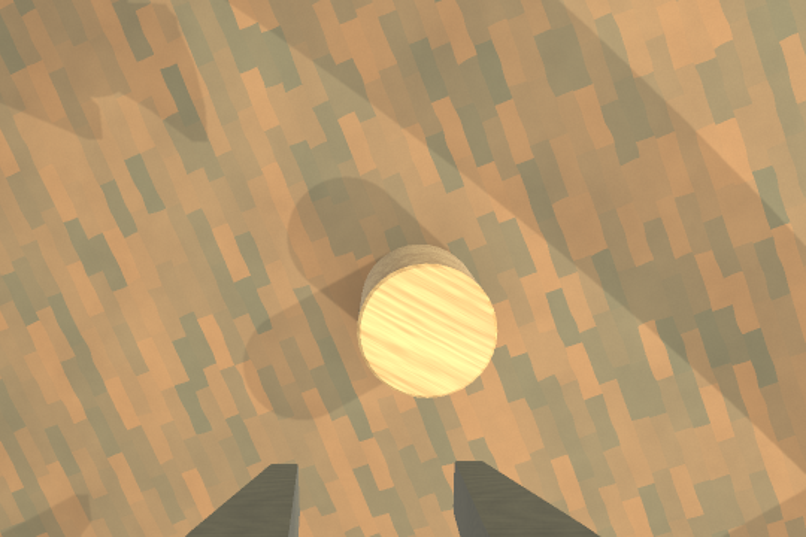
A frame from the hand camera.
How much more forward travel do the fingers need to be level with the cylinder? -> About 0.114 meters along the axis.
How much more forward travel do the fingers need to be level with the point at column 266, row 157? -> About 0.188 meters along the axis.
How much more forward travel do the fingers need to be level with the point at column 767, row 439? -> About 0.160 meters along the axis.
